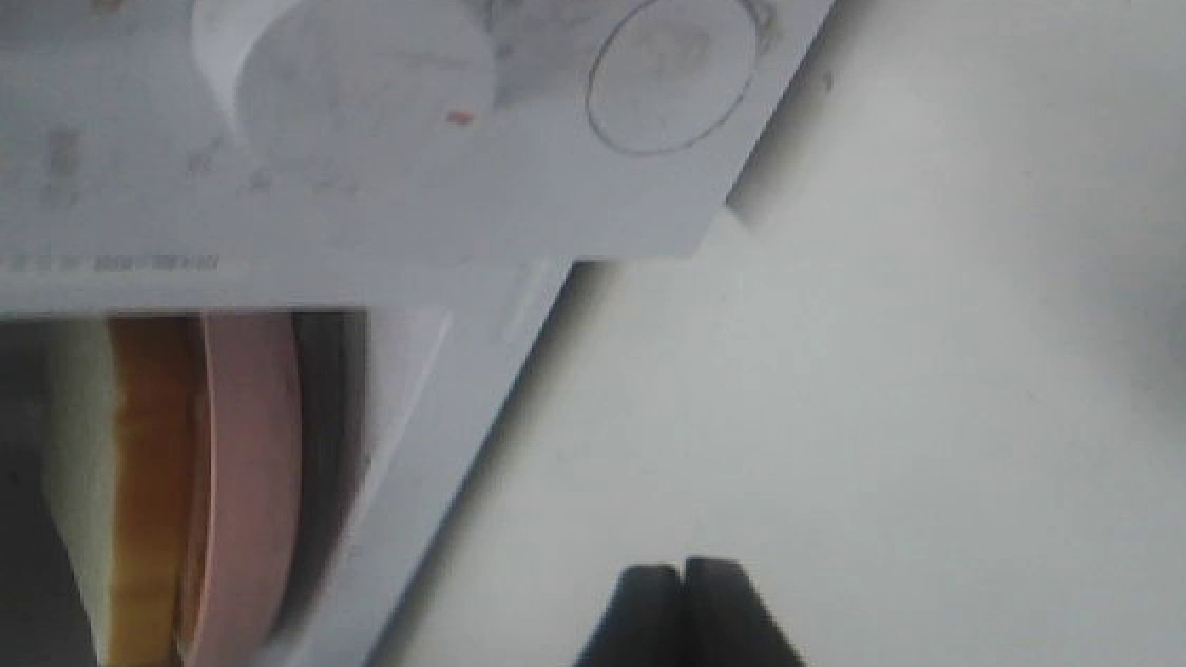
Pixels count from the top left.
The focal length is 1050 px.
teleop here, will the round button fit between the pads at 0.6 inches open?
no
what is distance of the round button to the camera
Measure in inches. Round it. Number only.
7
distance the sandwich at pixel column 106, row 492 and the round button at pixel column 670, row 64
Measure in inches. Round it. Number only.
9
